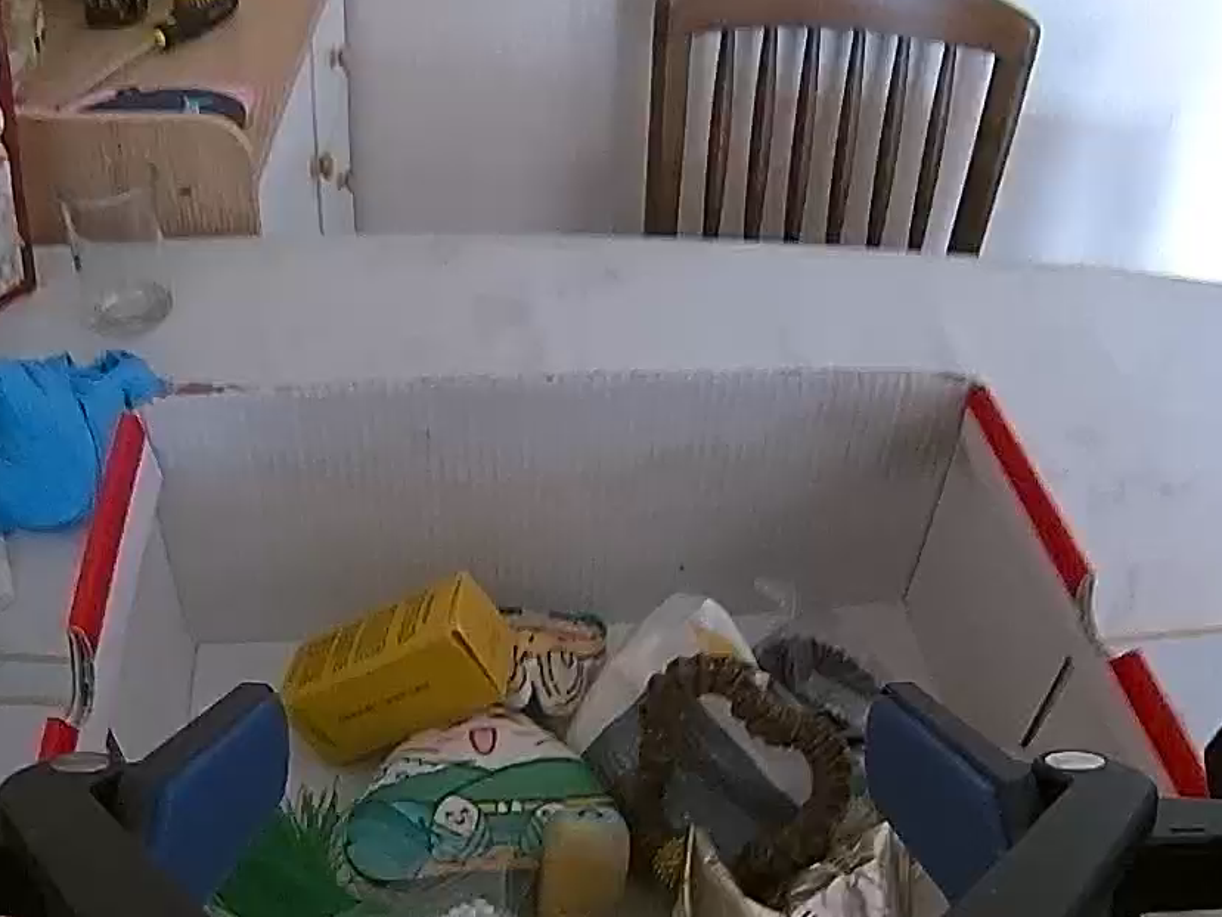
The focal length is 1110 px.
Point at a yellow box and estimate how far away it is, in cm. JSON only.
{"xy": [422, 662], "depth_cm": 31.7}
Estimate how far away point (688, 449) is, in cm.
36.3
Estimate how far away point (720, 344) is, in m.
0.559
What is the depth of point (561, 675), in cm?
34.6
